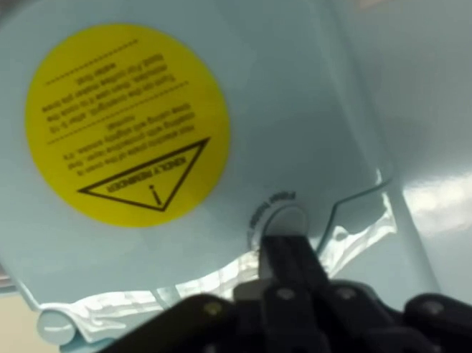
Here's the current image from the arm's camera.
<question>how wide would u say the yellow sticker is
In m, please.</question>
<answer>0.064 m</answer>
<question>What's the depth of the yellow sticker in this frame (m)?</question>
<answer>0.162 m</answer>
